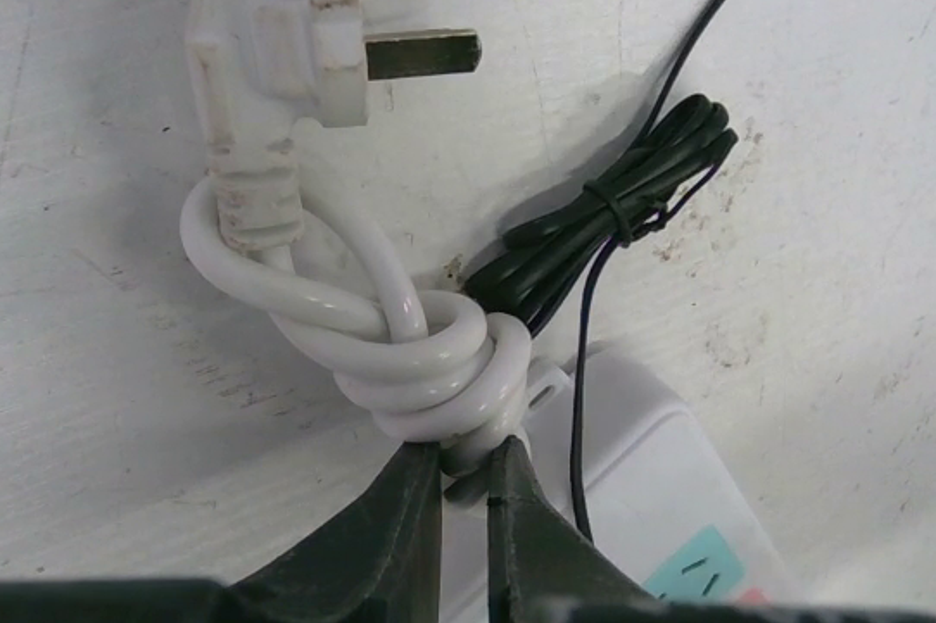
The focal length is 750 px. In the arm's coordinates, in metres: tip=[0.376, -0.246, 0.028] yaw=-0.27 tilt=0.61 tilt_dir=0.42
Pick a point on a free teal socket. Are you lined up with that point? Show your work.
Free teal socket: pixel (703, 572)
Going straight down, the gripper lands at: (425, 401)
Offset right in the picture ≈ 0.062 m
Offset up in the picture ≈ -0.053 m
Picture right, in the arm's axes = (cos(yaw), sin(yaw)) = (cos(-0.27), sin(-0.27)) = (0.964, -0.267)
Picture up, in the arm's axes = (-sin(yaw), cos(yaw)) = (0.267, 0.964)
Move = offset right × picture right + offset up × picture up = 0.062 × (0.964, -0.267) + (-0.053) × (0.267, 0.964) = (0.046, -0.068) m
Target = tip + move = (0.376, -0.246) + (0.046, -0.068) = (0.422, -0.314) m
Distance to move = √(0.046² + (-0.068)²) = 0.082 m
Lined up (within 0.02 m)? 0.082 ≥ 0.02, so no
